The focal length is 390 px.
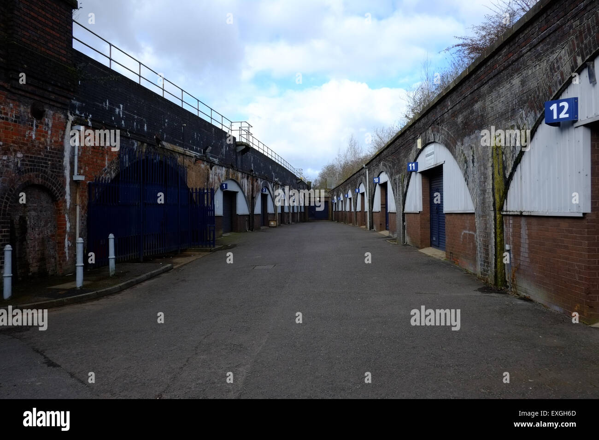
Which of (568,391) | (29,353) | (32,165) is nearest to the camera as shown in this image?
(568,391)

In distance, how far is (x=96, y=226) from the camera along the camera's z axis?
1002cm

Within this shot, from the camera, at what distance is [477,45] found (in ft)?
54.1

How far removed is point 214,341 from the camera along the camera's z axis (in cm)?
474

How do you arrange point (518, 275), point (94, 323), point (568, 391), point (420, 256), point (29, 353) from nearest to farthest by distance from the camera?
point (568, 391), point (29, 353), point (94, 323), point (518, 275), point (420, 256)

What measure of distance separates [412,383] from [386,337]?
1290mm

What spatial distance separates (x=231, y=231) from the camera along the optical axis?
26359mm

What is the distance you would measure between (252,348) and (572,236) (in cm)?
456

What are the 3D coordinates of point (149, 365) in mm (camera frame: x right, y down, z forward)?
(-1538, 1496, 4000)

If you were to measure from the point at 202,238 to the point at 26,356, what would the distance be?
452 inches

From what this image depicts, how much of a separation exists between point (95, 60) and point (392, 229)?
48.2ft

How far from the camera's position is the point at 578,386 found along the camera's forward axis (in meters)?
3.34

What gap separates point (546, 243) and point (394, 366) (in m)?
3.75

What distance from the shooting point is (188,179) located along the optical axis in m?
17.0

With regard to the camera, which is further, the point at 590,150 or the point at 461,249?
the point at 461,249

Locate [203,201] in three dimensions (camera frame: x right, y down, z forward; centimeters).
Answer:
(-390, -76, 1584)

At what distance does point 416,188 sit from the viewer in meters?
14.4

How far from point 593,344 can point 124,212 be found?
1083 centimetres

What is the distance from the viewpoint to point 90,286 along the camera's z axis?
311 inches

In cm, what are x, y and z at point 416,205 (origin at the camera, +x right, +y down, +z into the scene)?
(434, -54, 1438)

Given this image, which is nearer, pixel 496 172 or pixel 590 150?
pixel 590 150

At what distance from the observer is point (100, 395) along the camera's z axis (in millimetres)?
3334
